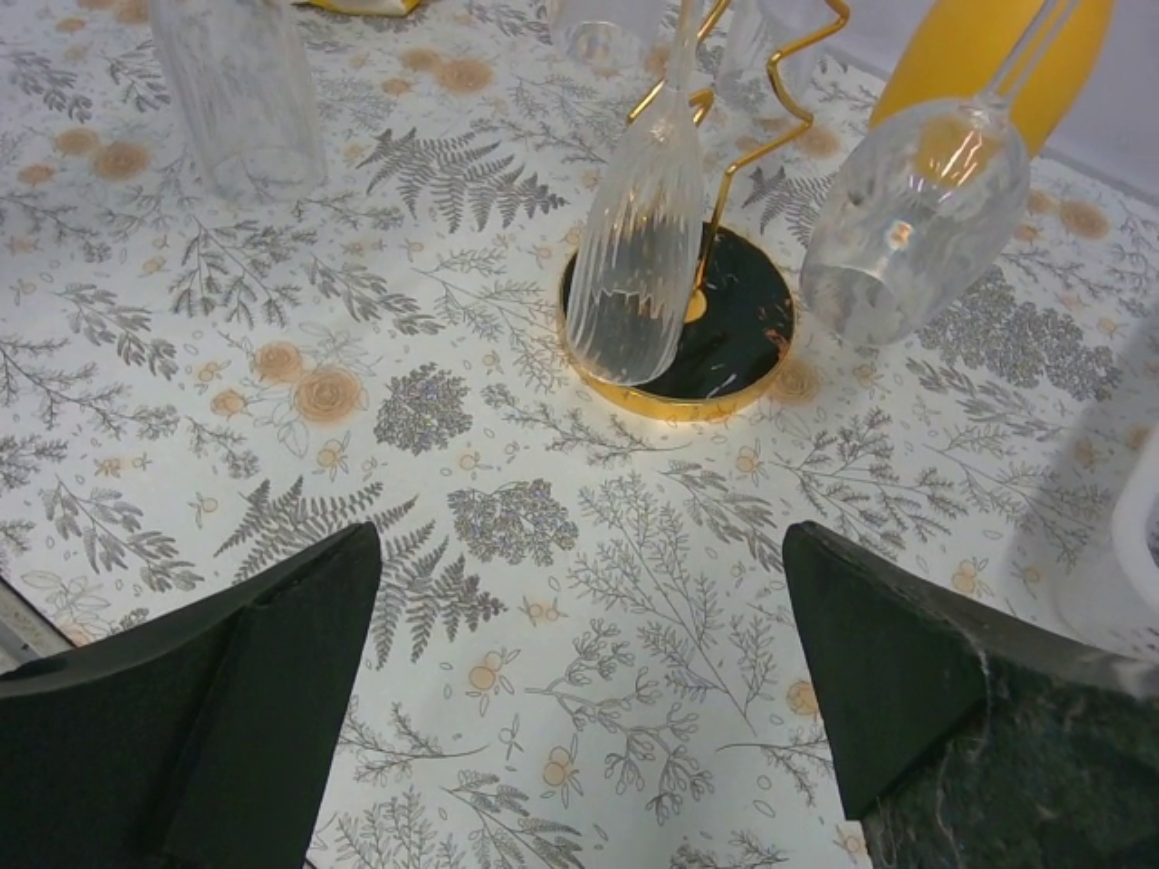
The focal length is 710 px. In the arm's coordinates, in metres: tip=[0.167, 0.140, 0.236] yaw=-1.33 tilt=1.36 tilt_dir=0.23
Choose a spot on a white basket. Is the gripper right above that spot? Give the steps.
White basket: at (1109, 598)
Spot straight below the gripper: (560, 696)
Gap right in the picture ≈ 0.262 m
Gap up in the picture ≈ 0.038 m
Picture right, in the arm's axes = (cos(yaw), sin(yaw)) = (cos(-1.33), sin(-1.33)) = (0.238, -0.971)
Picture up, in the arm's axes = (-sin(yaw), cos(yaw)) = (0.971, 0.238)
Move = gap right * picture right + gap up * picture up = 0.262 * (0.238, -0.971) + 0.038 * (0.971, 0.238) = (0.099, -0.245) m
New position = tip + move = (0.167, 0.140) + (0.099, -0.245) = (0.266, -0.105) m
Distance to move = sqrt(0.099^2 + (-0.245)^2) = 0.264 m
Lined up (within 0.02 m)? 0.264 >= 0.02, so no
